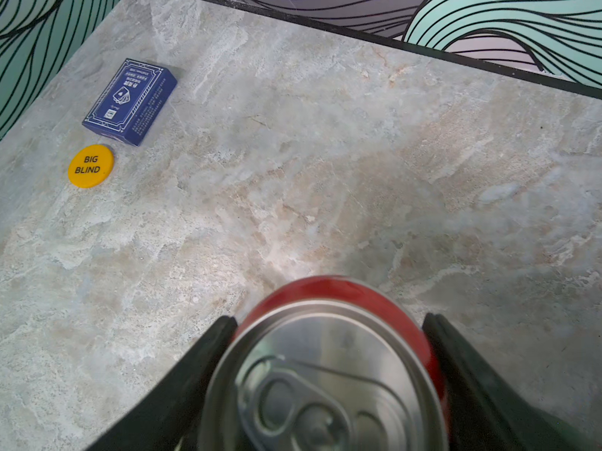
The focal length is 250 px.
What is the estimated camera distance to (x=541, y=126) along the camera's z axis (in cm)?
23.0

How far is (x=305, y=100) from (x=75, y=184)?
0.264 meters

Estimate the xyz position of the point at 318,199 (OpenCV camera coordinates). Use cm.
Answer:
(1.8, -2.4, 24.2)

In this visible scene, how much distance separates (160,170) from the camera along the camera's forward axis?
0.287 meters

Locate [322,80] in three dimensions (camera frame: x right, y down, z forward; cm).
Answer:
(2.7, -15.9, 29.4)

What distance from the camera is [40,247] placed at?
276mm

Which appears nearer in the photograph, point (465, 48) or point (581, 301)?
point (581, 301)

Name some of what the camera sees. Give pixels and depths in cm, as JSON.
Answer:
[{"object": "blue card box", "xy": [130, 101], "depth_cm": 30.8}]

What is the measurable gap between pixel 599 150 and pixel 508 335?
197 millimetres

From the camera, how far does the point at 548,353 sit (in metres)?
0.168

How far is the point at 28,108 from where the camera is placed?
0.361 m

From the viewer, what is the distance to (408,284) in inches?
7.92

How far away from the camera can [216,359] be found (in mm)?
80

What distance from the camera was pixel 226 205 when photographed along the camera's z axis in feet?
0.846

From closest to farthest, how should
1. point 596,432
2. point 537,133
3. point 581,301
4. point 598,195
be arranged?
point 596,432, point 581,301, point 598,195, point 537,133

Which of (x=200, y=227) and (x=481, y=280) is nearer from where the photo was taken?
(x=481, y=280)

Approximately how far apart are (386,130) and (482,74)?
127 millimetres

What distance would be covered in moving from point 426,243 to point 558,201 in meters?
0.124
